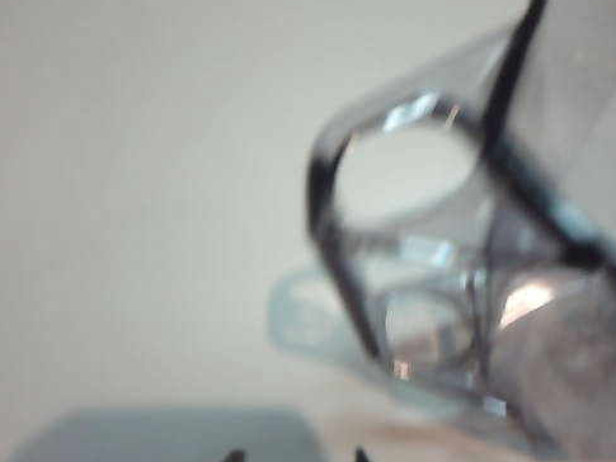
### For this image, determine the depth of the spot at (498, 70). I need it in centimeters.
21.5 cm

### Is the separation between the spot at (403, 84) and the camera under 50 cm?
Yes

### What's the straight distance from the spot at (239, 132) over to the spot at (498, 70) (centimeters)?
10.1 cm

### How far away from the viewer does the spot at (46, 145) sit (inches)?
9.0 in

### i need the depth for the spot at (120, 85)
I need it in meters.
0.240 m

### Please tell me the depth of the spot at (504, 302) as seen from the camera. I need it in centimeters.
16.9 cm

